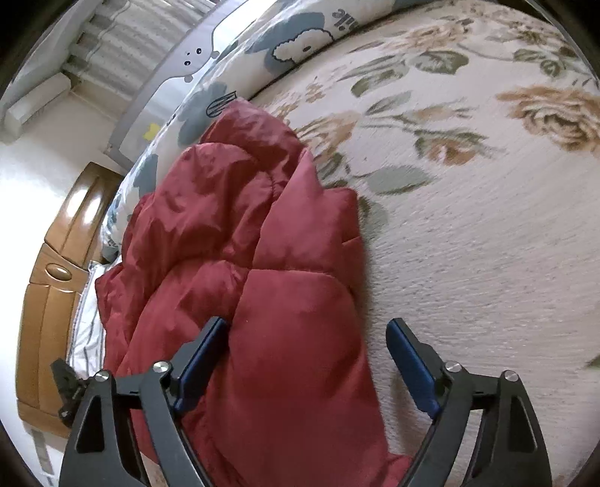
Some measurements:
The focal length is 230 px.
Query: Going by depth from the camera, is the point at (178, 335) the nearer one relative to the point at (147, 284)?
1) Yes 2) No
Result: 1)
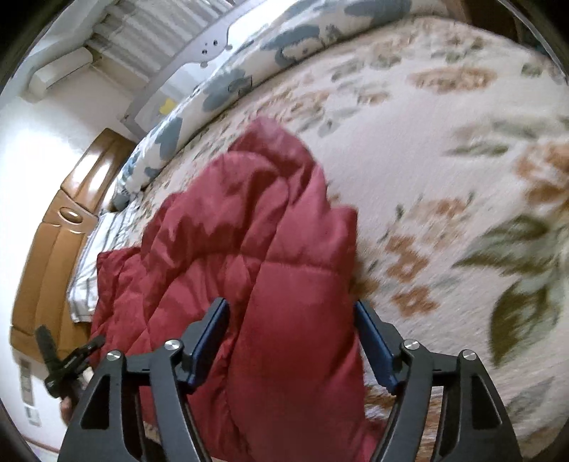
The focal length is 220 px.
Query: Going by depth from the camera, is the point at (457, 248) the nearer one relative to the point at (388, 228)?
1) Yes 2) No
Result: 1)
